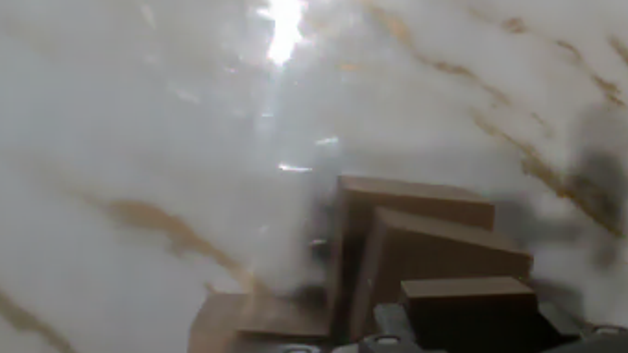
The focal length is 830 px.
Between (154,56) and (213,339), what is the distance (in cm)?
13.5

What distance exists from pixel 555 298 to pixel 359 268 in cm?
12.3

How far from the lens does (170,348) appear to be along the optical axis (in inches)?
15.23

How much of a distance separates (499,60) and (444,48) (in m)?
0.026

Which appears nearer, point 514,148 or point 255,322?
point 255,322

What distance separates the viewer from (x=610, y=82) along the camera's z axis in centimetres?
37.9

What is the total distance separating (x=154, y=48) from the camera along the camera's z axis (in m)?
0.374

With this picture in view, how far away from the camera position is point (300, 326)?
1.126 feet

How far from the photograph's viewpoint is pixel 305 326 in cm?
34.4

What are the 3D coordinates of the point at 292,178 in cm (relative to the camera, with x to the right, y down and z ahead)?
(-1.0, 0.1, 38.1)

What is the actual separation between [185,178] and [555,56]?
6.97 inches

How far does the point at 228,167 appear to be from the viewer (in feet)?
1.246

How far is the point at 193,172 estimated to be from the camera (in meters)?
0.380

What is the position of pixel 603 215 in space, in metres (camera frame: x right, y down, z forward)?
(0.133, 0.018, 0.384)

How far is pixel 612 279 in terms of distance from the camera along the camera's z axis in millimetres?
387

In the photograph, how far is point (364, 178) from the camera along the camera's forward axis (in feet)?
1.246

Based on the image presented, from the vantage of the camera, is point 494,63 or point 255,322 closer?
point 255,322

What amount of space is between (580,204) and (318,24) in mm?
145

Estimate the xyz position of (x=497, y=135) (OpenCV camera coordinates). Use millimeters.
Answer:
(84, -19, 380)

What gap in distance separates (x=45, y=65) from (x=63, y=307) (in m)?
0.109

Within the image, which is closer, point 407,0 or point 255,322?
point 255,322
